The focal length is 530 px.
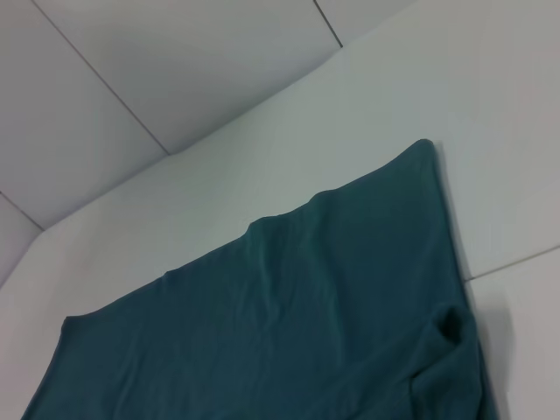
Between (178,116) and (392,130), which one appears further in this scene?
(178,116)

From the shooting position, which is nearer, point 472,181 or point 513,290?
point 513,290

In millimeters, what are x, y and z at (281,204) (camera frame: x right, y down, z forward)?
(-4, -9, 611)

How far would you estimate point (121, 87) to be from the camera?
955 millimetres

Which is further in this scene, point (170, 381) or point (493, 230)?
point (170, 381)

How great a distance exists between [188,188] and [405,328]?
0.534m

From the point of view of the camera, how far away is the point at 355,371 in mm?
368

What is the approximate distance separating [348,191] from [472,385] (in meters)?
0.265

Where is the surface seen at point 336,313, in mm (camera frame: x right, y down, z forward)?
(41, 81, 421)

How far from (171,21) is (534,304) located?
2.416ft

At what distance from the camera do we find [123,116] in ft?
3.247

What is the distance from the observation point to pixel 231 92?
3.040ft

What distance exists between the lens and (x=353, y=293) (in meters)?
0.425

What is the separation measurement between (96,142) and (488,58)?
2.443 feet

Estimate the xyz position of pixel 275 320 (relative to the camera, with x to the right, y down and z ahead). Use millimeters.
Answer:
(-9, 95, 462)

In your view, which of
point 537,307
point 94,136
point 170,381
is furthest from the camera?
point 94,136

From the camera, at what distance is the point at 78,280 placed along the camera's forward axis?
838mm

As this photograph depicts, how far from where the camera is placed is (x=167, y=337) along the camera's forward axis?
55.2cm

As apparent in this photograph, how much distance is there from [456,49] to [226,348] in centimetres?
42.9

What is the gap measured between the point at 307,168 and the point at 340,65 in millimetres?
256

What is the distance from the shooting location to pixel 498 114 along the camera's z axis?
484 mm

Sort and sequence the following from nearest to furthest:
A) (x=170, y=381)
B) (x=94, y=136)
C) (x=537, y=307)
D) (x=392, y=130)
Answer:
1. (x=537, y=307)
2. (x=170, y=381)
3. (x=392, y=130)
4. (x=94, y=136)

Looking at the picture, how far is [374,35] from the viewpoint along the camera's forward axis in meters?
0.819
